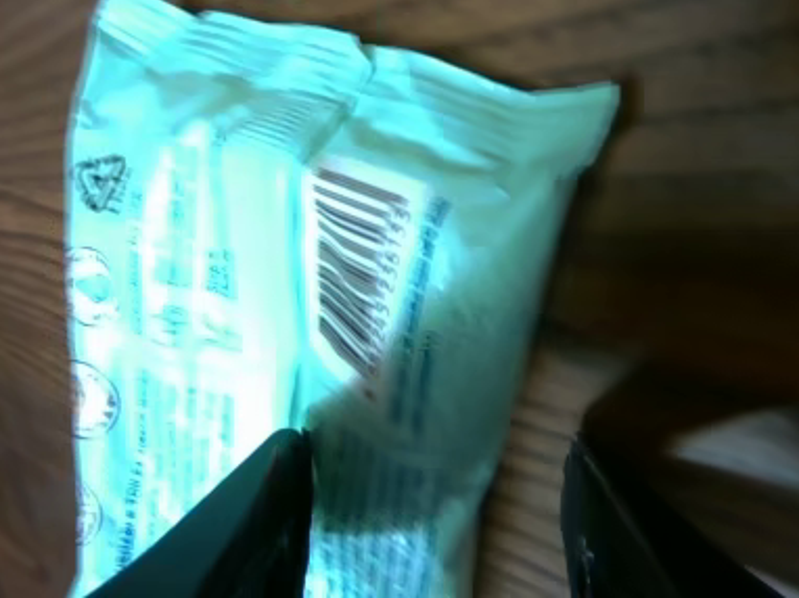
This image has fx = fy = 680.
Depth estimate for the teal packet at [321, 182], please.
approx. 7.8 cm
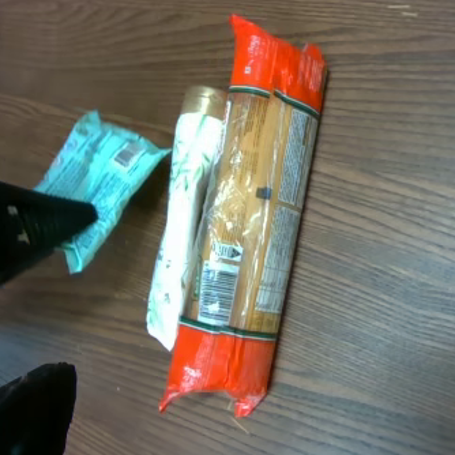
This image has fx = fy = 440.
Depth estimate for the white label at [286, 217], please.
approx. 34.7 cm
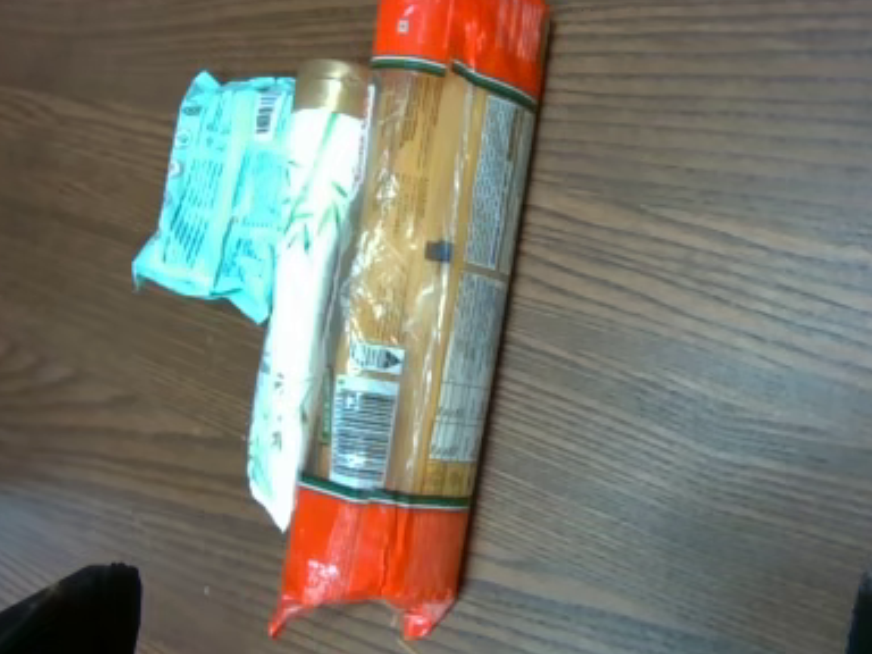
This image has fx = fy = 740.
Depth estimate for the barcode at [366, 396], please.
approx. 30.3 cm
